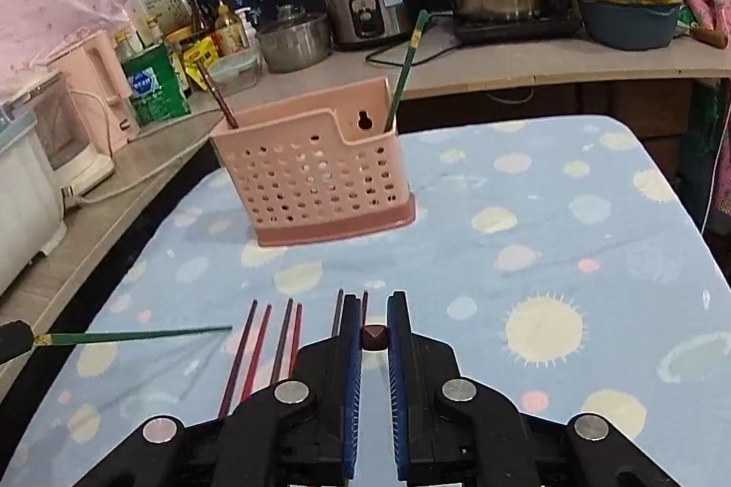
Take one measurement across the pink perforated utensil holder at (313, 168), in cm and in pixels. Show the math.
Physical size: about 16.0 cm
Opposite edges: (296, 96), (329, 239)
Size in the image = sqrt((329 - 296)^2 + (239 - 96)^2) = 147 px
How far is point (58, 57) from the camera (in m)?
0.629
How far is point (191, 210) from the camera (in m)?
0.595
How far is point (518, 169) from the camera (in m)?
0.489
